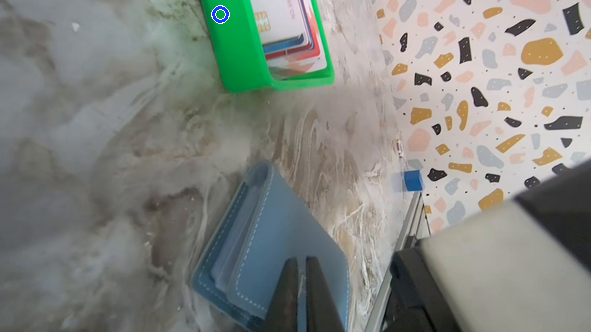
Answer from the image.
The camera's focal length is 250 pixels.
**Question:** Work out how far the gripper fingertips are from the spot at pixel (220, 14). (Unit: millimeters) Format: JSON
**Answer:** {"answer_mm": 128}

